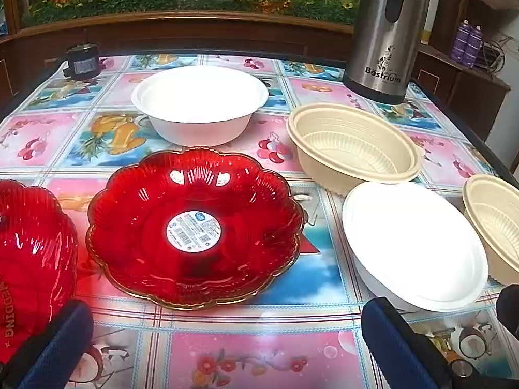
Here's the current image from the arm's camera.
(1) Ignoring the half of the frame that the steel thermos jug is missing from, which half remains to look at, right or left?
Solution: Right.
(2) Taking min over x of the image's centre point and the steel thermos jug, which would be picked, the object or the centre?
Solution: The centre.
